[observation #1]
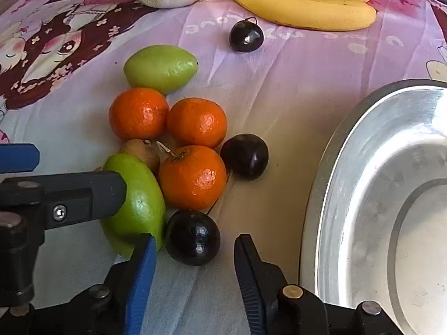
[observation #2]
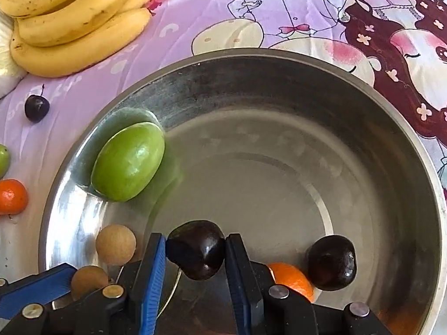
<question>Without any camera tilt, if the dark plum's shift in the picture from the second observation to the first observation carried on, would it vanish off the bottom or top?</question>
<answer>Top</answer>
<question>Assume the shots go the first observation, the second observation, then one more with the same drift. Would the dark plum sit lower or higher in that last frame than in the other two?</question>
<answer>Lower</answer>
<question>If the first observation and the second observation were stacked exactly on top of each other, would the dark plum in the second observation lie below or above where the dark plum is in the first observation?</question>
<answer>Below</answer>
